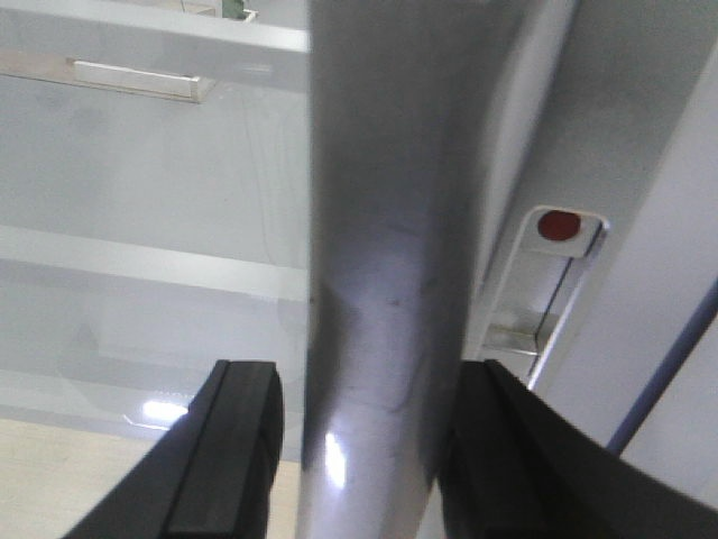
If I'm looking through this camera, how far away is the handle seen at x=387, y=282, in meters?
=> The depth is 0.070 meters.
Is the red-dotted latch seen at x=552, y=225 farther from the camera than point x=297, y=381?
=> no
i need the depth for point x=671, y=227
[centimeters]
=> 18.0 centimeters or so.
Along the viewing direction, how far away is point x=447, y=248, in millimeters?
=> The camera is 67 millimeters from point x=447, y=248.
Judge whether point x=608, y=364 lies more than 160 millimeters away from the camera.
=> yes
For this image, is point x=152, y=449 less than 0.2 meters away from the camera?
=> yes
